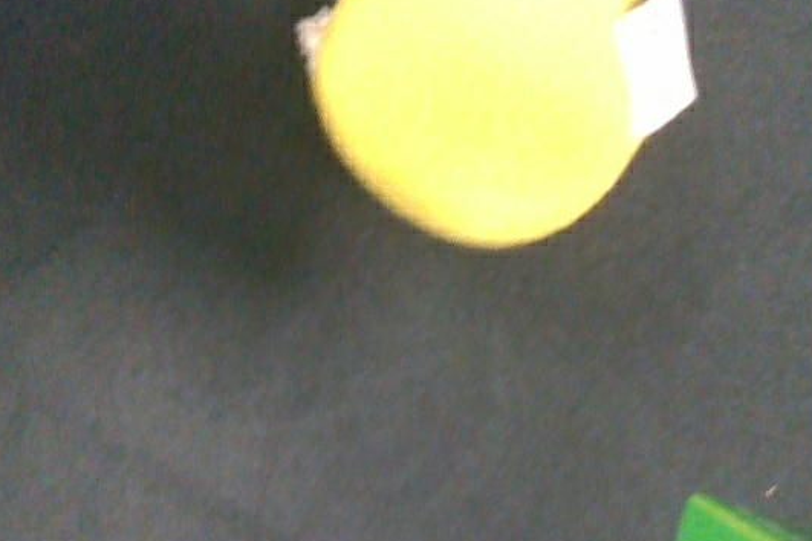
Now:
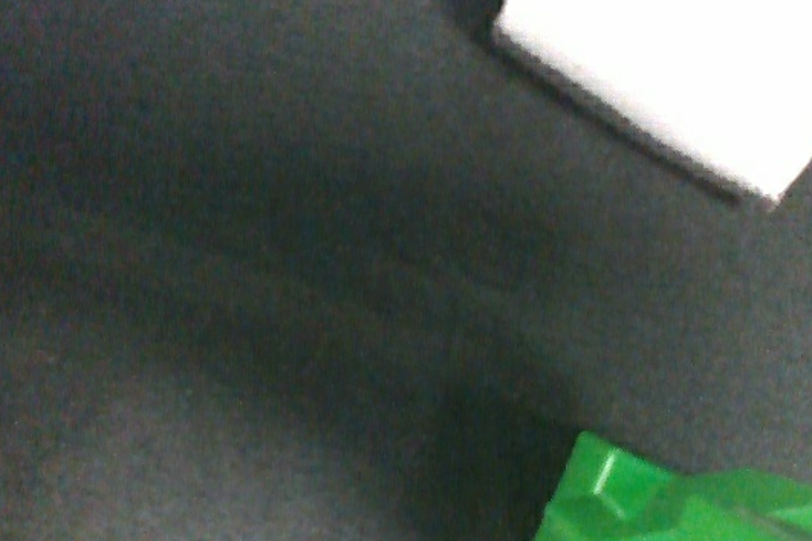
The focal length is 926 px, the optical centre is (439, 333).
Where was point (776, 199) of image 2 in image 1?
out of view
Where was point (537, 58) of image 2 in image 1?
out of view
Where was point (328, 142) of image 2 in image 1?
out of view
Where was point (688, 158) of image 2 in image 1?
out of view
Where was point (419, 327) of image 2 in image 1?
out of view
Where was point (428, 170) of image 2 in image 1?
out of view
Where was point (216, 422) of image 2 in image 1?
out of view
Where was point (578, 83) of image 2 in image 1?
out of view
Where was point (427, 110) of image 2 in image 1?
out of view
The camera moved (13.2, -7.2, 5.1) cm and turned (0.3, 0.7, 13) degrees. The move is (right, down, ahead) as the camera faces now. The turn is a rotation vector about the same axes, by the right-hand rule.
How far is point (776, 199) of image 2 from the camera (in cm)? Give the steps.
Same point in image 1: out of view, so can't triangulate
Depth ≈ 16.5 cm
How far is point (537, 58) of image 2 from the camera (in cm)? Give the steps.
Same point in image 1: out of view, so can't triangulate
Depth ≈ 16.8 cm
